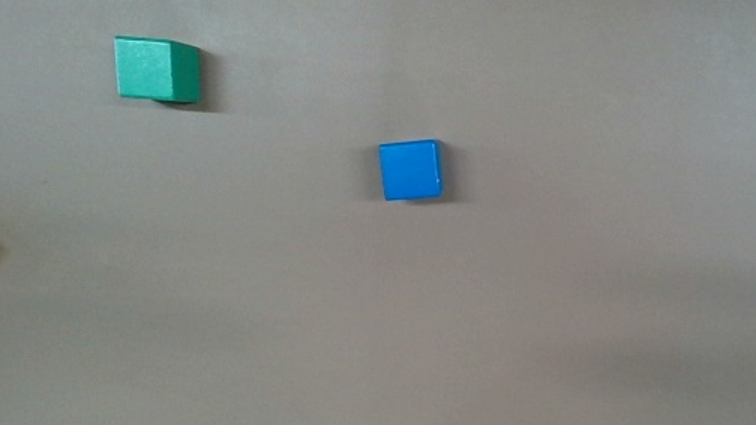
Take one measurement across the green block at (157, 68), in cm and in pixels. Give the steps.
Actual size ≈ 5.0 cm
Edge pixels: (157, 39), (157, 101)
Size in the image = 101 − 39 = 62 px
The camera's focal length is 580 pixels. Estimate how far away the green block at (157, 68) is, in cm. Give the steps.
Depth = focal length × actual size / size in the image = 580 × 5.0 / 62 = 46.8 cm
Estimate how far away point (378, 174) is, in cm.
55.7
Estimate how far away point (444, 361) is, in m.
0.604
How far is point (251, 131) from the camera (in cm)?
54.9
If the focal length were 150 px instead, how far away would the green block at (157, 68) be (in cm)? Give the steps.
Depth = focal length × actual size / size in the image = 150 × 5.0 / 62 = 12.1 cm
